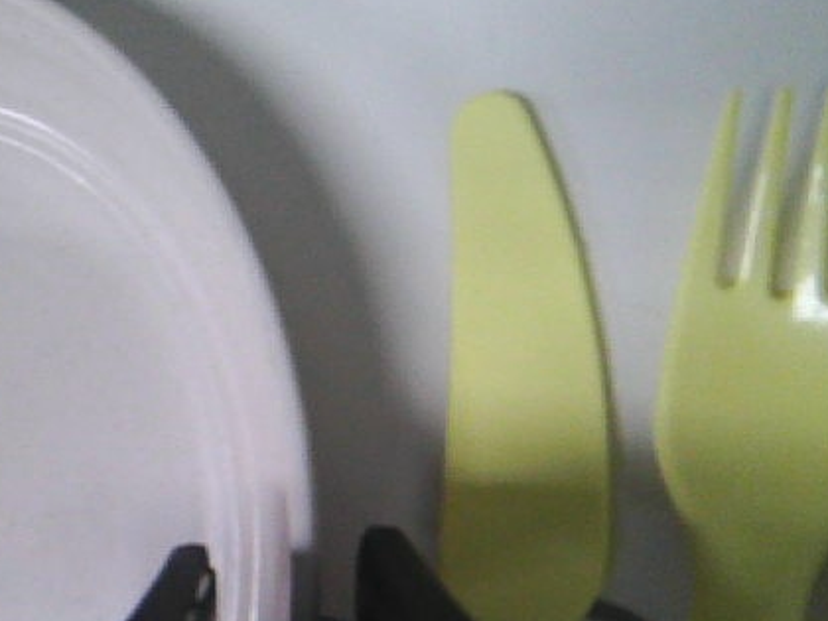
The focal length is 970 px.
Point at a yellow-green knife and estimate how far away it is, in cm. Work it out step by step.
Position in the image: (525, 517)
Edges: (450, 380), (606, 380)
Apparent size = 606 - 450 = 156 px
Physical size ≈ 2.1 cm
Depth = focal length × physical size / apparent size = 970 × 2.1 / 156 = 13.1 cm
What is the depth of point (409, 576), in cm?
10.0
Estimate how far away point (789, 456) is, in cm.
11.6
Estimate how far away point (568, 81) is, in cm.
13.7
